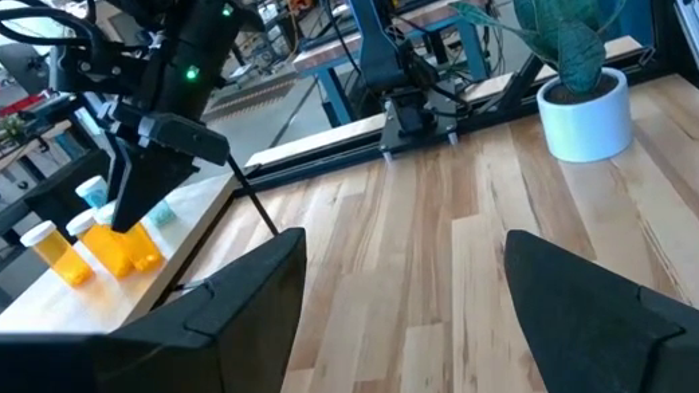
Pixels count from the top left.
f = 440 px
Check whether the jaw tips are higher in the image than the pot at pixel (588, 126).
No
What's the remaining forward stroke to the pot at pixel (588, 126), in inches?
14.7 inches
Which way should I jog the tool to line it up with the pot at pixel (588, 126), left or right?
Right
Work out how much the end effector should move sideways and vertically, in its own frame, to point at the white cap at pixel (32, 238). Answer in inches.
Left 12.3 inches / down 4.9 inches
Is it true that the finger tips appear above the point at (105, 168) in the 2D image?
No
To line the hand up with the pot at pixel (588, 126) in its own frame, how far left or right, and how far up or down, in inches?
Right 8.9 inches / down 2.3 inches
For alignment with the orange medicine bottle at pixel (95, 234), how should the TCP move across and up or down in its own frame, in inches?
Left 10.0 inches / down 4.7 inches
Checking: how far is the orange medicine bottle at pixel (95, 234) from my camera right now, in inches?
14.7 inches
